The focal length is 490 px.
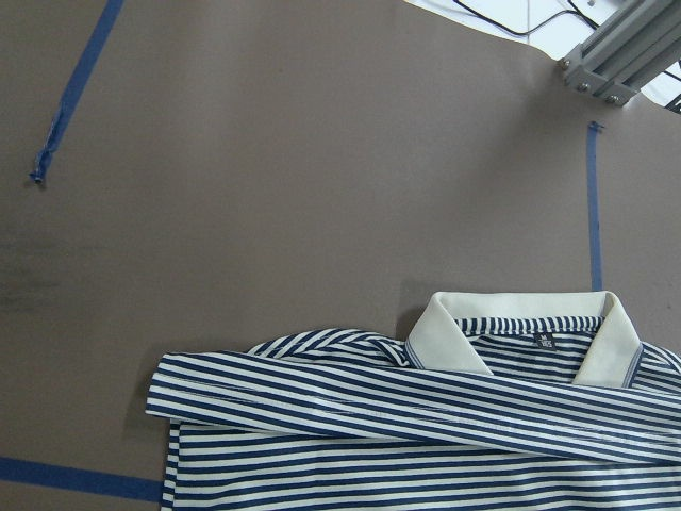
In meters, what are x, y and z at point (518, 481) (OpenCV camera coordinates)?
(0.112, 0.140, 0.311)

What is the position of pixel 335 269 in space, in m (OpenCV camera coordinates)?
(-0.004, 0.008, 0.326)

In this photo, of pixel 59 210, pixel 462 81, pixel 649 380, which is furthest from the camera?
pixel 462 81

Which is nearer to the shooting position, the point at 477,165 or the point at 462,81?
the point at 477,165

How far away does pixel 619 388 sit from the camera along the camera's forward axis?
0.354m

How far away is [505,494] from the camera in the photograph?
0.305 meters

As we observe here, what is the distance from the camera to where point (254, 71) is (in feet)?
1.174

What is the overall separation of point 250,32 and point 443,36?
169mm

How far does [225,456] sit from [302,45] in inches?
11.59

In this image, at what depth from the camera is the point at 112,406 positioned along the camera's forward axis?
0.261 metres

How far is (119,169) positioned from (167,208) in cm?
3.7

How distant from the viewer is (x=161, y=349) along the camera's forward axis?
0.278 meters

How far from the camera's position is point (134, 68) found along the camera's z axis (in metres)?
0.330

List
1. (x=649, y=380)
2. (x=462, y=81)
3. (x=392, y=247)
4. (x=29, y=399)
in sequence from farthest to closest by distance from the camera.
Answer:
(x=462, y=81)
(x=649, y=380)
(x=392, y=247)
(x=29, y=399)

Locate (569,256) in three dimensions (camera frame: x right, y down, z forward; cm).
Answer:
(18.1, -0.2, 39.1)

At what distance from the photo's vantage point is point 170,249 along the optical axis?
298mm

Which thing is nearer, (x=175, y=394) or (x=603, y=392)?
(x=175, y=394)

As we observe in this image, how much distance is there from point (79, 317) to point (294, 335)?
0.120m

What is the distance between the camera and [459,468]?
30.2 cm

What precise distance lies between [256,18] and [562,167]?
0.277 m

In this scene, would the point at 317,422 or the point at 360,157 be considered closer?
the point at 317,422

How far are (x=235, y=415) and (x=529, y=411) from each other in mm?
187

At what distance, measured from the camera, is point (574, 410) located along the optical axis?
13.06 inches
